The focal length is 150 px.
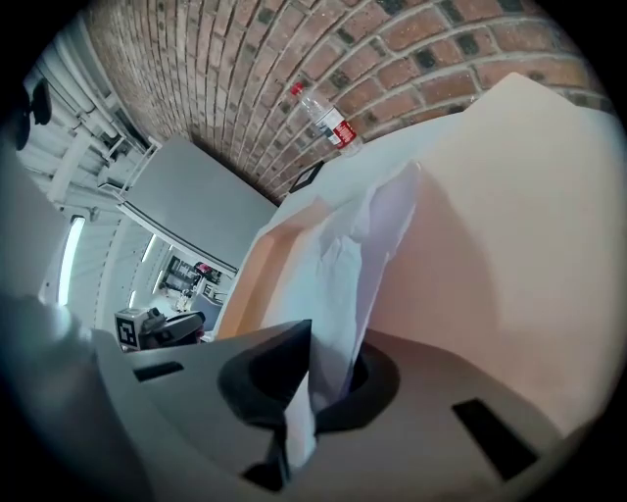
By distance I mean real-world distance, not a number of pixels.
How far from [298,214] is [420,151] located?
245 millimetres

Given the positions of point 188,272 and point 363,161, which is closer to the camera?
point 363,161

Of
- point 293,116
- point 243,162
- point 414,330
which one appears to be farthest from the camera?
point 243,162

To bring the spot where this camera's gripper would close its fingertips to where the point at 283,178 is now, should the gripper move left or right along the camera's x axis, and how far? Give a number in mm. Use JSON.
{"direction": "left", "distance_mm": 149}

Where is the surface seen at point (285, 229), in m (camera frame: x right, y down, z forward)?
(-0.059, -0.041, 0.315)

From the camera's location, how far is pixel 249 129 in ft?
1.60

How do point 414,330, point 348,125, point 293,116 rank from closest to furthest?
point 414,330, point 348,125, point 293,116

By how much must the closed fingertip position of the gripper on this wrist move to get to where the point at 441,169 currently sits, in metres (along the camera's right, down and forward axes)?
(0.183, -0.162, 0.044)

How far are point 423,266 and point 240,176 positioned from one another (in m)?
1.19

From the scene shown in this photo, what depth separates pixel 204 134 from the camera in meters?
0.62

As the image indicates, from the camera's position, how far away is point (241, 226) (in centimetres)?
86.4

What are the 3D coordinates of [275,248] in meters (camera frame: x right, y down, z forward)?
(-0.088, -0.001, 0.346)

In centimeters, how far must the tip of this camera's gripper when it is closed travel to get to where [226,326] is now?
25.9

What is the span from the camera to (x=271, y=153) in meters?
0.58

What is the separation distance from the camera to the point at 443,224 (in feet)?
0.41

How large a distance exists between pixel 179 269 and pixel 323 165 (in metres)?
6.59

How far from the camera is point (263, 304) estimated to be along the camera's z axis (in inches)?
11.62

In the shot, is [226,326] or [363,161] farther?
[363,161]

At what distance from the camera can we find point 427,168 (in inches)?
6.65

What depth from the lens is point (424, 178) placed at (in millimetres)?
166

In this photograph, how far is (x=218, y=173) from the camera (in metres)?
0.74

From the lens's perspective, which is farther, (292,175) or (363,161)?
(292,175)

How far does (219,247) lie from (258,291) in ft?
2.17

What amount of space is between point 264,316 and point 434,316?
0.28m

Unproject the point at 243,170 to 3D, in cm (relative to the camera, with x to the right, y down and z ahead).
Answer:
(-45.3, -51.6, 85.4)

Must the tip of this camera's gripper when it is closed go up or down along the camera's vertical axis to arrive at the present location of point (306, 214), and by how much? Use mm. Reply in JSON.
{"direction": "up", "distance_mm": 116}

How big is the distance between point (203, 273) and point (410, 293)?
21.469 feet
